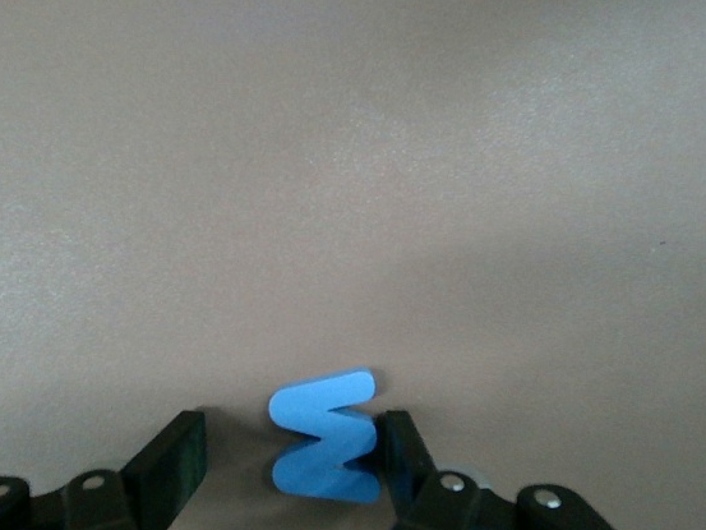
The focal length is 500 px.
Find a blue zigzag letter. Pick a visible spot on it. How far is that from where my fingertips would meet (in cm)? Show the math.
Where the fingertips would meet: at (293, 445), depth: about 16.4 cm
Blue zigzag letter: at (324, 437), depth: about 14.5 cm
Forward = object depth - fingertip depth = 14.5 - 16.4 = -1.9 cm
Right of the fingertips: about 1.0 cm
Down from the fingertips: about -1.0 cm
Distance = sqrt(forward^2 + right^2 + down^2) = sqrt((-1.9)^2 + 1.0^2 + (-1.0)^2) = 2.4 cm
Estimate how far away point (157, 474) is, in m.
0.118
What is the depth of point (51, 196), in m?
0.154
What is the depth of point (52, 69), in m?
0.155
